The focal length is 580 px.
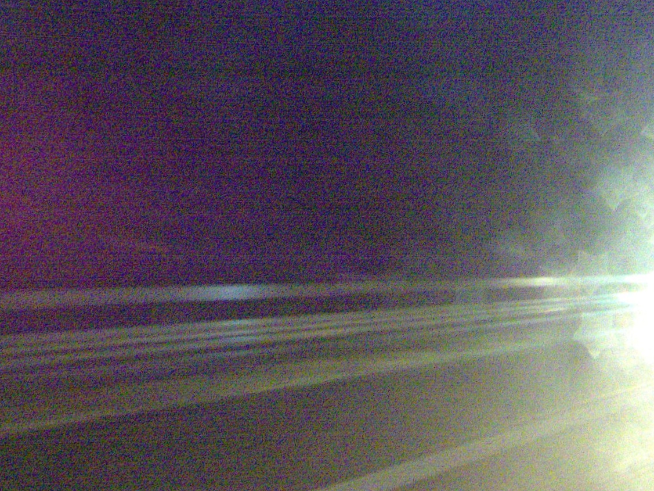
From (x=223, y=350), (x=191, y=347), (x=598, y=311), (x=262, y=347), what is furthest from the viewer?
(x=598, y=311)

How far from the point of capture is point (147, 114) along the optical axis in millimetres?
12730

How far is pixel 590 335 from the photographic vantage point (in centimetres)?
1075

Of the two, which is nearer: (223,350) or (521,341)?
(223,350)

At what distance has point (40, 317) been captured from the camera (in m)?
10.2

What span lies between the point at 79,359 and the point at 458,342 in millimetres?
5517

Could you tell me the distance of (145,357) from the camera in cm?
775

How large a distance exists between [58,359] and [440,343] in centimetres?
538

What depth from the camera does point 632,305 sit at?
13.8 metres

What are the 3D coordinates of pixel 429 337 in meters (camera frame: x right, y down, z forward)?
(1.79, 1.52, 9.78)

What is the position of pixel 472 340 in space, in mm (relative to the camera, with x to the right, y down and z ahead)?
(2459, 1539, 9411)

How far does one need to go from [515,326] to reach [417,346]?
3181 mm

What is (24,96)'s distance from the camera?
10510 mm

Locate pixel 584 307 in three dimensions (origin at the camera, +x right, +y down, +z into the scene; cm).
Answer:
(547, 128, 1164)

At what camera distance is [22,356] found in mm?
5892

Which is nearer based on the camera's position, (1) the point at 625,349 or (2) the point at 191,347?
(2) the point at 191,347

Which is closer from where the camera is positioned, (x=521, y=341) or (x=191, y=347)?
(x=191, y=347)

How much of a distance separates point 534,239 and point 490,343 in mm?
8615

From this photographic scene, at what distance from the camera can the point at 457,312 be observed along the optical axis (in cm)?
942

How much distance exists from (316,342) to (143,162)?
7.68 m

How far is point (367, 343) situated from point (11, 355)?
4663mm

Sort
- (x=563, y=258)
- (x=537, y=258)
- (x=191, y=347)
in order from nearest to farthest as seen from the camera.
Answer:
(x=191, y=347), (x=563, y=258), (x=537, y=258)

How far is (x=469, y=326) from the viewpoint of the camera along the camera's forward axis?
32.5ft
